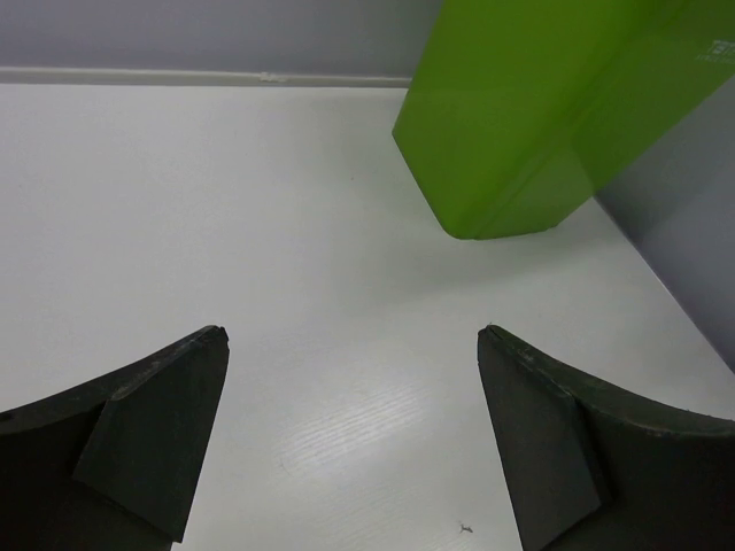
Prompt: which one closer to camera, the surface at (278, 404) or the surface at (75, 44)?
(A) the surface at (278, 404) (B) the surface at (75, 44)
Response: (A) the surface at (278, 404)

Prompt: which one closer to camera, the surface at (458, 76) or the surface at (49, 172)?
(A) the surface at (49, 172) (B) the surface at (458, 76)
Response: (A) the surface at (49, 172)

Prompt: How far apart are the surface at (635, 145) and the surface at (278, 404) in real space, point to point?
(A) 40.0 inches (B) 10.1 inches (C) 5.1 inches (D) 20.1 inches
Response: (D) 20.1 inches

